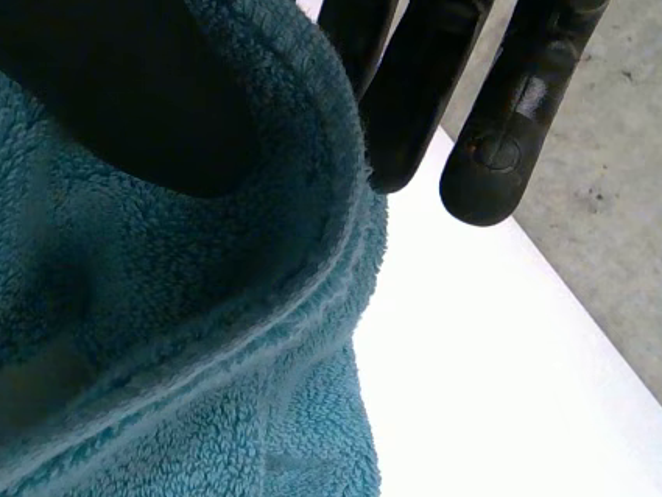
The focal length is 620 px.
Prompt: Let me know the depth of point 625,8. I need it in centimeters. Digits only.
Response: 57.6

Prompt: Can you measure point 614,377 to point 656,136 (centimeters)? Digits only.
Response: 22.4

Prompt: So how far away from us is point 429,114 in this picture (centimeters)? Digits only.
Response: 12.6

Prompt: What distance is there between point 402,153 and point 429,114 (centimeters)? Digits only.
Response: 1.0

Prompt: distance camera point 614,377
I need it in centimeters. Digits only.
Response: 56.7

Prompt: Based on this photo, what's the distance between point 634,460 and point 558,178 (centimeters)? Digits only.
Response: 26.6

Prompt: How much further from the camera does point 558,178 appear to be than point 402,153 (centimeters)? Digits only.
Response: 50.0

